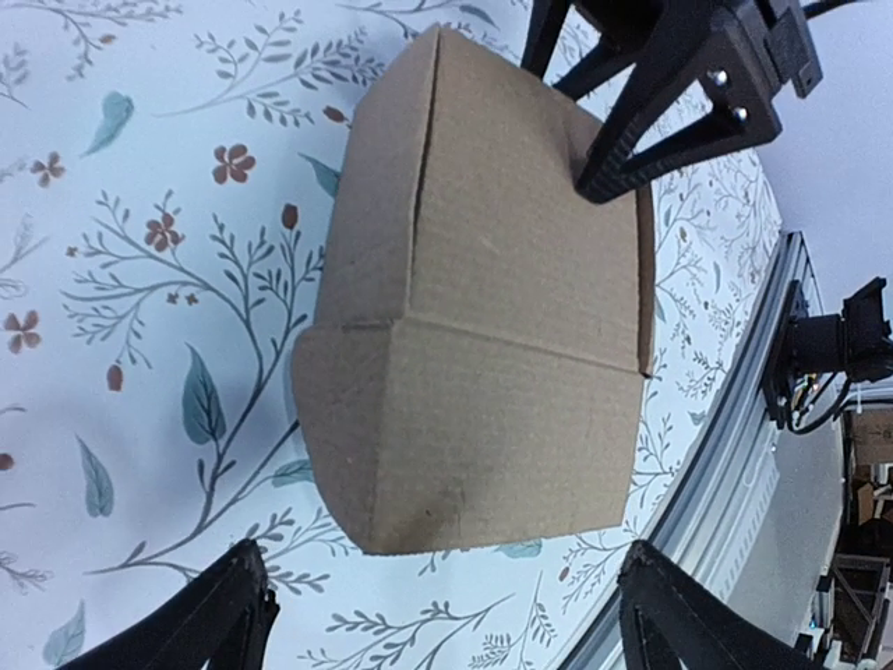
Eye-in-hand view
With pixel x increasing to the right, is the image centre's x minus the flowered table cover at pixel (175,131)'s x-coordinate negative or positive?
Positive.

Suppose the flowered table cover at pixel (175,131) gets flicked horizontally so it leaves the picture as soon as possible. Does it go left or right?
Left.

